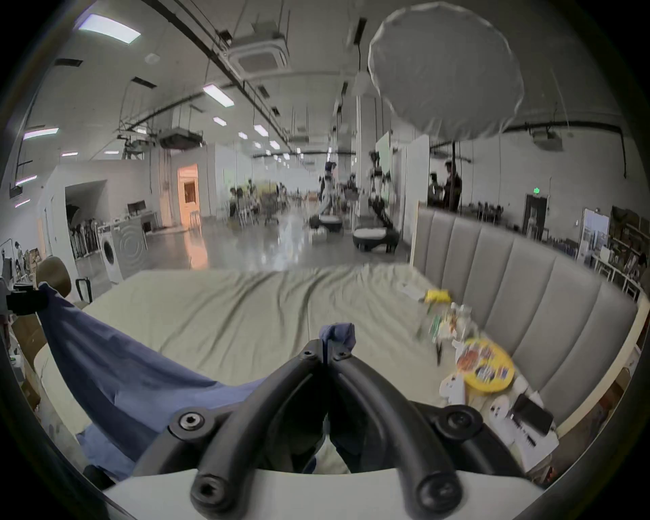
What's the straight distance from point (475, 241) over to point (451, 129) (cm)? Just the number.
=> 71.6
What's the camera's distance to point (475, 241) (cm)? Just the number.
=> 56.5
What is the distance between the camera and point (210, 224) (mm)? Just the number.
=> 5798
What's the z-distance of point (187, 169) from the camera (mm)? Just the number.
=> 5673
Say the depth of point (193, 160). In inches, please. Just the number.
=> 220.2
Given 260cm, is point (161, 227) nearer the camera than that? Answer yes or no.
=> No
